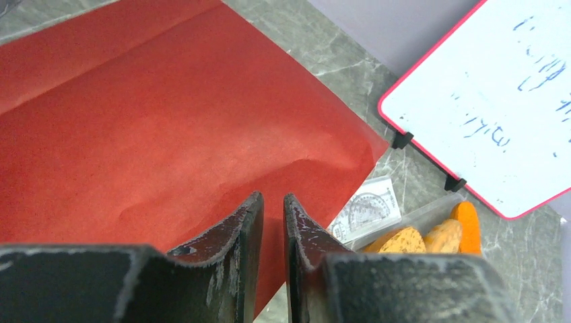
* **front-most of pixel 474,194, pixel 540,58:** pixel 540,58
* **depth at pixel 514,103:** 0.461 m
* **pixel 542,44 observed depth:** 0.410 m
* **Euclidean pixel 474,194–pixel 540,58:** 0.263 m
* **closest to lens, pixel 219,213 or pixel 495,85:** pixel 219,213
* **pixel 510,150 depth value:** 0.510 m
